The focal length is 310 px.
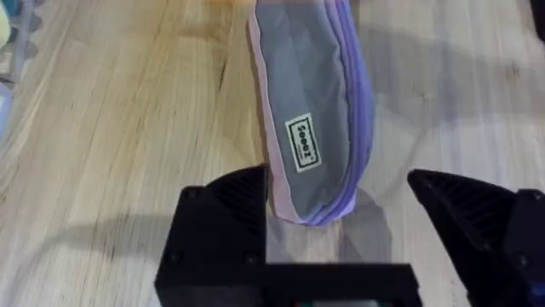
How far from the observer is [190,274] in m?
0.12

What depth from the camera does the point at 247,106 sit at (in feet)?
0.94

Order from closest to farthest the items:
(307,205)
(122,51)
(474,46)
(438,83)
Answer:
(307,205) < (122,51) < (438,83) < (474,46)

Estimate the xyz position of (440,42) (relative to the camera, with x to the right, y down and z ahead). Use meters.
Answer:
(0.199, -0.133, 0.361)

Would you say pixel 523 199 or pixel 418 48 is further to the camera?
pixel 418 48

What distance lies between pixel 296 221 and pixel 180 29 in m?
0.21

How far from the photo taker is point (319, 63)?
22.0 cm

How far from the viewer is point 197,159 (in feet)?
0.86

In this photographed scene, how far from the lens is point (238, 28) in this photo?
0.31m

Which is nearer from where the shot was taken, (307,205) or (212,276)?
(212,276)

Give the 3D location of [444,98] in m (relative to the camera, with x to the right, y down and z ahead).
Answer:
(0.189, -0.063, 0.337)

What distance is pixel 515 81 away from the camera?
36.6 centimetres

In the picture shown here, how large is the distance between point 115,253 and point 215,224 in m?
0.14

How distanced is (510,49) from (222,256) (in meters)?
0.44

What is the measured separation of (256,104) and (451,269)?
0.23m

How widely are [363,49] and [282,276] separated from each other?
293 mm

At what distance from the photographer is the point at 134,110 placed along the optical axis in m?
0.26

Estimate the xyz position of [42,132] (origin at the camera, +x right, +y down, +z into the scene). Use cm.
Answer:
(-17.9, -1.9, 24.4)

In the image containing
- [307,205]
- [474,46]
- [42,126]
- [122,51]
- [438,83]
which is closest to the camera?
[307,205]

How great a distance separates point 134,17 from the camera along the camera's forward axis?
29.0cm

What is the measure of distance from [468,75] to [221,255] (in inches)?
14.29

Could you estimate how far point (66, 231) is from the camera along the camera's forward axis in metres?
0.23

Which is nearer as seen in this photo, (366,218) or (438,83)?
(366,218)
